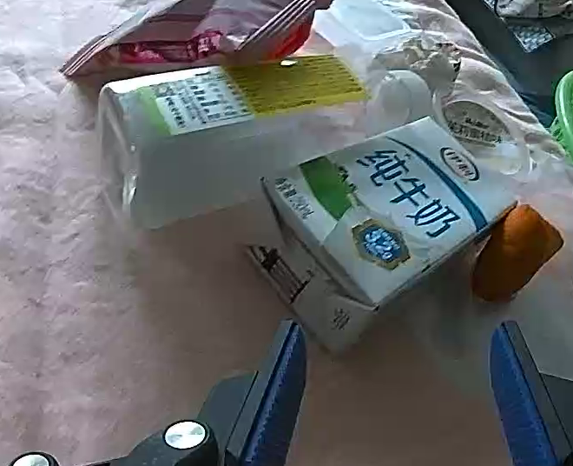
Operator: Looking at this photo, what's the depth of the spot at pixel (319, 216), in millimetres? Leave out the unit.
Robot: 187
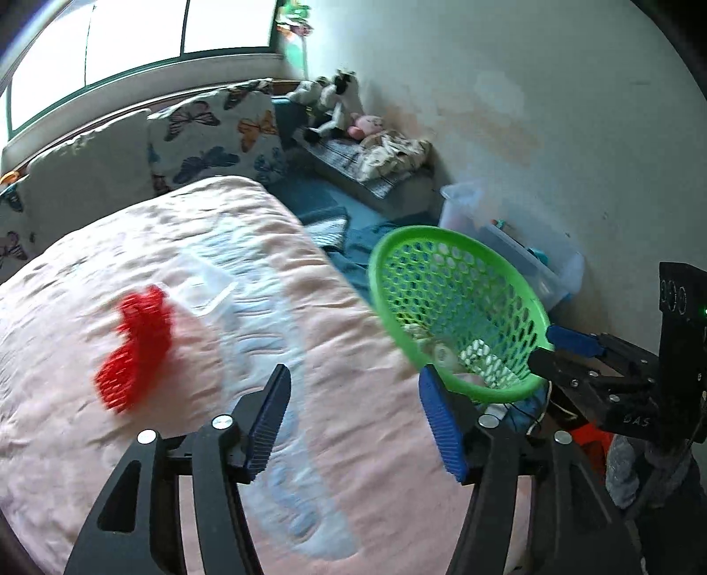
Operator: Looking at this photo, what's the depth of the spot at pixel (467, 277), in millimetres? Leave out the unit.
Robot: 420
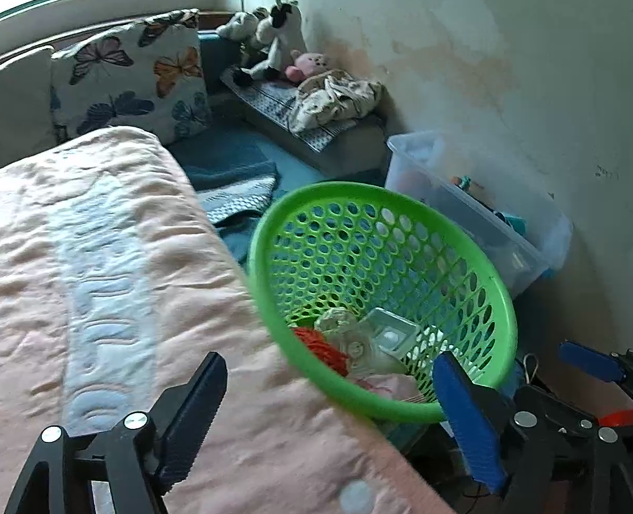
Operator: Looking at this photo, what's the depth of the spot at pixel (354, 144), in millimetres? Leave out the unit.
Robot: 915
